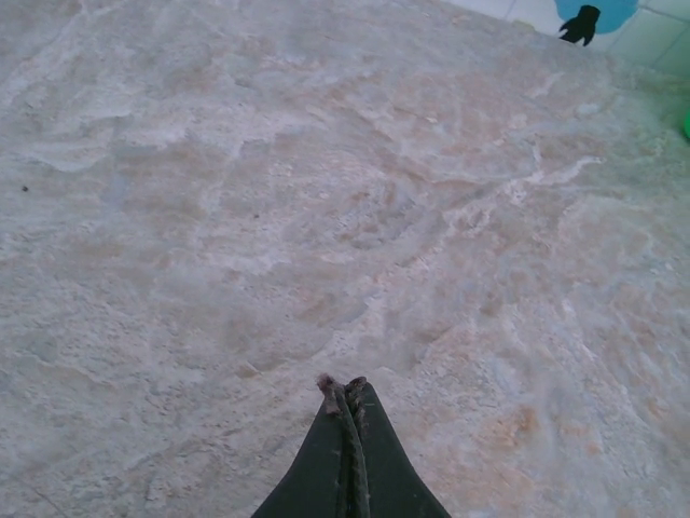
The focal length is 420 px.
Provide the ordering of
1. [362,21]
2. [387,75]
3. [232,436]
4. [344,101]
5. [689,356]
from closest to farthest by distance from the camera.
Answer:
[232,436] < [689,356] < [344,101] < [387,75] < [362,21]

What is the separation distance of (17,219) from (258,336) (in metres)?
0.129

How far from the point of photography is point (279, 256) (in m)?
0.222

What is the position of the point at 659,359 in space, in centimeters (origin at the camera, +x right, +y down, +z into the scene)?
(18.1, 5.6, 23.9)

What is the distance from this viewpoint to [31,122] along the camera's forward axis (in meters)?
0.235

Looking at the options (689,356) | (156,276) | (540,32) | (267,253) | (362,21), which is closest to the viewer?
(156,276)

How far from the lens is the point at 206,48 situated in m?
0.308

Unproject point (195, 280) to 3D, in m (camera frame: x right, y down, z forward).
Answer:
(-0.071, 0.009, 0.204)

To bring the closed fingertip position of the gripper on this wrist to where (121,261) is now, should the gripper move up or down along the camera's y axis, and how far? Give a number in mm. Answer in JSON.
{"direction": "up", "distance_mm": 33}

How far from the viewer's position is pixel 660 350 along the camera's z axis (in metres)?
0.243

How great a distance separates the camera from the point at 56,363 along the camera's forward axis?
0.557 feet

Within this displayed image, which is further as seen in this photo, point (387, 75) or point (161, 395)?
point (387, 75)

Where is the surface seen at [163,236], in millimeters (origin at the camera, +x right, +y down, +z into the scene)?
(-91, -12, 213)

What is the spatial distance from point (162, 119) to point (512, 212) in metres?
0.232

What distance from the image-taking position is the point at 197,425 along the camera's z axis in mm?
169

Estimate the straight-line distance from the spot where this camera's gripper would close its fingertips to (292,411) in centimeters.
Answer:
9.3

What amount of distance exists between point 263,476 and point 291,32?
32.5 cm

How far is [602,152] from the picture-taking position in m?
0.346

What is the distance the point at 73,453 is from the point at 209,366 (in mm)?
57

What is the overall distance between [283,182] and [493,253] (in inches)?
5.26

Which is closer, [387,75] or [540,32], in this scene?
[387,75]

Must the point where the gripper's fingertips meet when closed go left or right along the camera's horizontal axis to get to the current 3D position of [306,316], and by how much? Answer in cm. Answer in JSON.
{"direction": "left", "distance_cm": 1.9}

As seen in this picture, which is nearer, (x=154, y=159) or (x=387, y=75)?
(x=154, y=159)

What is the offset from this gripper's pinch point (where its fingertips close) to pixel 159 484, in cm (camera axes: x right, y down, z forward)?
(-7.0, 5.0, 6.0)

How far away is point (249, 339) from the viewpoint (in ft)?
0.635

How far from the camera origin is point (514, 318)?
233mm

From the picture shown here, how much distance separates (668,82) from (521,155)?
282mm
